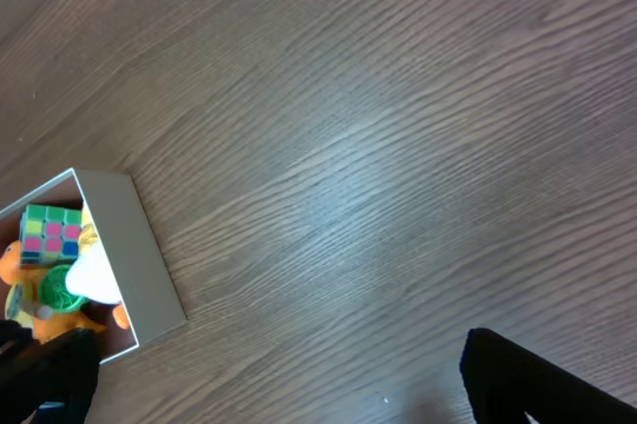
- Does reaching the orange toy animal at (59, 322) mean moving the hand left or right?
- Left.
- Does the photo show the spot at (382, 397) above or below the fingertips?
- Below.
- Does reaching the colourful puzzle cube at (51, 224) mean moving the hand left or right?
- Left.
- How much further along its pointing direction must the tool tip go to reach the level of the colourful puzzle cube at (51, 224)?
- Approx. 31cm.
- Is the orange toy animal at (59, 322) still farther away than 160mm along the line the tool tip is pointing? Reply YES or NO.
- YES.
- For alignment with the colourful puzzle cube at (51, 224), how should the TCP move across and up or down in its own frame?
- 25cm to the left; 12cm down.
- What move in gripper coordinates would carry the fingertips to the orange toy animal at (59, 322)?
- 25cm to the left; 23cm down; 27cm forward.
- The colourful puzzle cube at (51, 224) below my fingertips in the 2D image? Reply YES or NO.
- NO.
